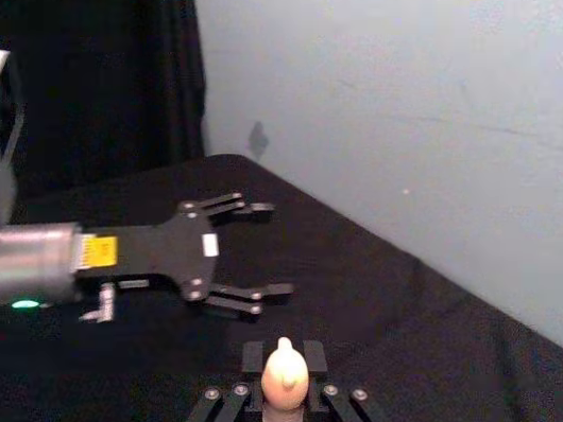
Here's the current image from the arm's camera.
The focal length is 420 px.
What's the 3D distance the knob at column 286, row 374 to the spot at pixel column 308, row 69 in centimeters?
53
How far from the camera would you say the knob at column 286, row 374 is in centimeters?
13
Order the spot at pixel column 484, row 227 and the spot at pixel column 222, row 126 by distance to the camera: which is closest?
spot at pixel column 484, row 227
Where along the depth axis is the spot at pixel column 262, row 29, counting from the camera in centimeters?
65
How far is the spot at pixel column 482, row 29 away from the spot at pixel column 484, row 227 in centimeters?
19
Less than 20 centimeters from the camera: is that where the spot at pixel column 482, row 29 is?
no
